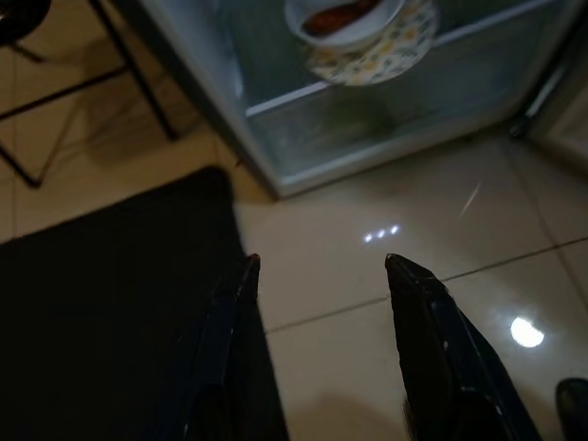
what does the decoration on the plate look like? it has a scattered pattern of yellow-orange and greenish marks on a pale background.
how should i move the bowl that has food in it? keep it level and lift it gently so the food doesn't spill.
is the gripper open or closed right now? it's open
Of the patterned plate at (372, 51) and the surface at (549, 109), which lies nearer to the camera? the patterned plate at (372, 51)
